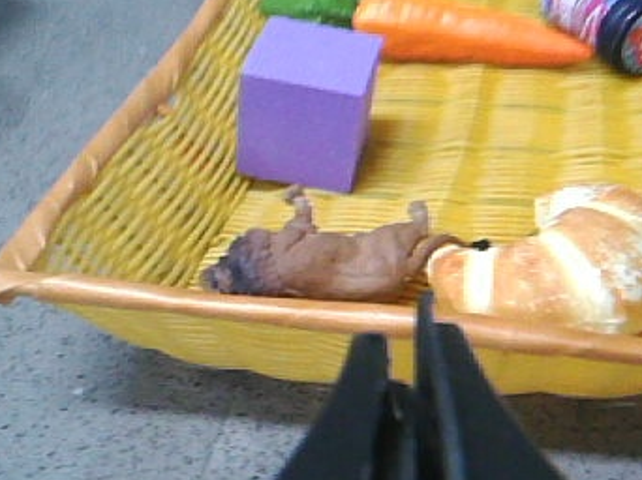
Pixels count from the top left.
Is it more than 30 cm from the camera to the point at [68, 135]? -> yep
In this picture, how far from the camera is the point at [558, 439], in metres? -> around 0.34 m
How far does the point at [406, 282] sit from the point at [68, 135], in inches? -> around 10 in
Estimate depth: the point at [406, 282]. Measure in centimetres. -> around 38 cm
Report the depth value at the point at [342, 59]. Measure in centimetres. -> around 45 cm
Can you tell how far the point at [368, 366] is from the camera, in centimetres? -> around 10 cm
